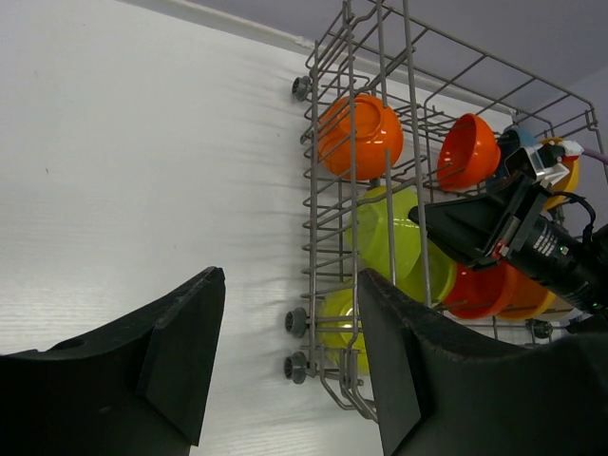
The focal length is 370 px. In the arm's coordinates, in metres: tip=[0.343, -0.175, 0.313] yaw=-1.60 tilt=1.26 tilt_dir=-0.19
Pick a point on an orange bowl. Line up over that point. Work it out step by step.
Orange bowl: pixel (469, 156)
Where the gripper would land: (181, 330)
Error right in the picture ≈ 0.342 m
Error up in the picture ≈ 0.233 m
Picture right, in the arm's axes = (cos(yaw), sin(yaw)) = (cos(-1.60), sin(-1.60)) = (-0.029, -1.000)
Picture up, in the arm's axes = (-sin(yaw), cos(yaw)) = (1.000, -0.029)
Move = error right × picture right + error up × picture up = 0.342 × (-0.029, -1.000) + 0.233 × (1.000, -0.029) = (0.223, -0.349) m
Target = tip + move = (0.343, -0.175) + (0.223, -0.349) = (0.566, -0.524) m
Length of the move = √(0.223² + (-0.349)²) = 0.414 m
Lined up to begin with (within 0.02 m)? 0.414 ≥ 0.02, so no
